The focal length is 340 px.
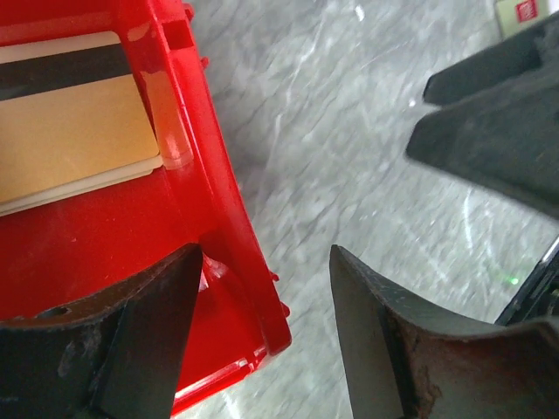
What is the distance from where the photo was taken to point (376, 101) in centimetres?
21.9

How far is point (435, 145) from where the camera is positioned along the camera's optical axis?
0.094m

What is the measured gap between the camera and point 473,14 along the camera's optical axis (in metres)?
0.244

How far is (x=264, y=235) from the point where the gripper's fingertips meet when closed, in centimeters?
4.9

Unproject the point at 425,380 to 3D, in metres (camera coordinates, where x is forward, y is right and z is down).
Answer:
(0.057, 0.025, 0.028)

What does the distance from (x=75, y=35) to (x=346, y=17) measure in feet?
0.476

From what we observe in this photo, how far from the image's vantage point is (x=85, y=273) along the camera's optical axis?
6.25 inches

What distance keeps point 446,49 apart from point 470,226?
0.135 meters

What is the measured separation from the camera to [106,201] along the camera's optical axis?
0.526ft

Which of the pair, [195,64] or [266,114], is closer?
[195,64]

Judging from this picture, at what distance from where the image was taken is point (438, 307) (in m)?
0.083

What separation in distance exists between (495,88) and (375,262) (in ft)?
0.536

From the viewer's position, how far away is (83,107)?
150 mm

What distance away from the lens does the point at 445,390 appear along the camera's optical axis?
0.175ft

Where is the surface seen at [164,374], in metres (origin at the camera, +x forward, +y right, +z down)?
(0.100, -0.034, 0.048)

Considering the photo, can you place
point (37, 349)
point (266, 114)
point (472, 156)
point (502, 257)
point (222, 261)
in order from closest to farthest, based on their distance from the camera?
point (37, 349), point (472, 156), point (222, 261), point (266, 114), point (502, 257)

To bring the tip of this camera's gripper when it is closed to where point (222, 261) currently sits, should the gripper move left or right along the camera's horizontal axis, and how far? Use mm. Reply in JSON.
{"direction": "left", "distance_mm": 24}

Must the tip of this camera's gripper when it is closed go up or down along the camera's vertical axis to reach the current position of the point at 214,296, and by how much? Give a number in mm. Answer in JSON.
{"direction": "down", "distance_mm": 24}

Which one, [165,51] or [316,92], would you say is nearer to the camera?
[165,51]

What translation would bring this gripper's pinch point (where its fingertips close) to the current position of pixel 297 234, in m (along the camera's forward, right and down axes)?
(0.057, 0.010, -0.005)

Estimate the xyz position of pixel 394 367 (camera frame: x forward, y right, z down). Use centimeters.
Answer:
(6.6, 2.3, 3.0)

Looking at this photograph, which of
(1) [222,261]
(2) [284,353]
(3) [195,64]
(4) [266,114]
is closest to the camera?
(3) [195,64]

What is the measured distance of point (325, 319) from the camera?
8.81 inches

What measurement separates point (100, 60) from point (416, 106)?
0.192 metres

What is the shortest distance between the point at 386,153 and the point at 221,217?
14.7 centimetres

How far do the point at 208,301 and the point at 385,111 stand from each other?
16.1cm

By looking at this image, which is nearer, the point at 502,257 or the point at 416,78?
the point at 416,78
